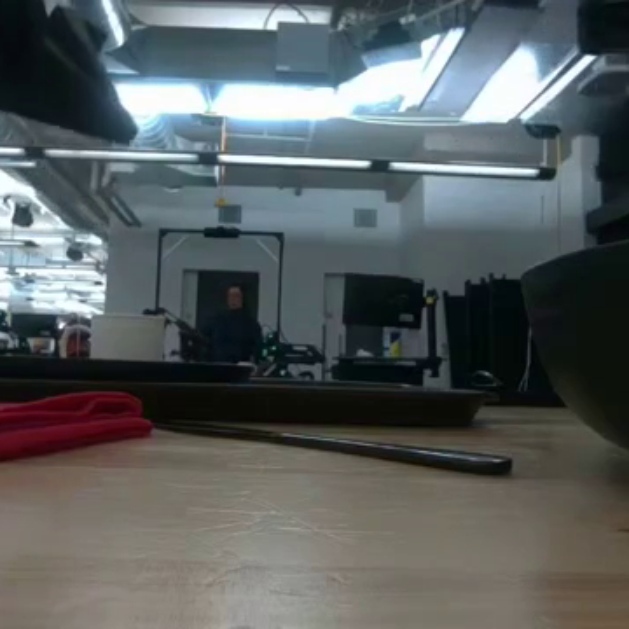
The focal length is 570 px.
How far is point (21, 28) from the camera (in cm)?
25.9
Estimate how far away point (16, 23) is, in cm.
25.8
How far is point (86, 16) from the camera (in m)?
0.330
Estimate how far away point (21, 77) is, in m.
0.272
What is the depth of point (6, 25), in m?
0.254
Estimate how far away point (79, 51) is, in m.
0.297
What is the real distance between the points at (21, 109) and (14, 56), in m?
0.024
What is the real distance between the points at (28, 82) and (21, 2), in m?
0.035
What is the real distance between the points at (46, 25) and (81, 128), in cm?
4.7
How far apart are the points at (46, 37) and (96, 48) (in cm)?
10.8
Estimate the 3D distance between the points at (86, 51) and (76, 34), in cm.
7.3
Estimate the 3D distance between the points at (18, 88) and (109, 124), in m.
0.044
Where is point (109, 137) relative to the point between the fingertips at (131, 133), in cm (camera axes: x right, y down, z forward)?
-1.0, 0.3, -0.5
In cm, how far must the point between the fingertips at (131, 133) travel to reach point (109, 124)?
1.2
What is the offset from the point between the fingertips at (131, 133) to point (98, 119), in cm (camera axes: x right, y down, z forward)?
-1.4, -0.4, -0.8
